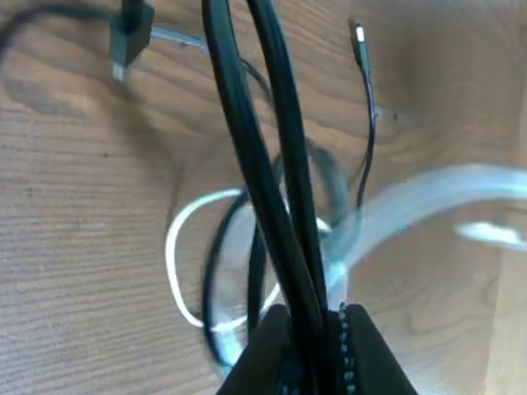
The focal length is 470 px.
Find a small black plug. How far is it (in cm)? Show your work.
Location: (132, 22)
Edges: (124, 80), (135, 0)
Size in the image = √((135 - 124)² + (80 - 0)²) = 81 px
Actual size ≈ 4.1 cm
Depth = focal length × actual size / size in the image = 470 × 4.1 / 81 = 23.8 cm
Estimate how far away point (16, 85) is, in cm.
20.1
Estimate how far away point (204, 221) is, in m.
0.295
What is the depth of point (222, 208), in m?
0.306
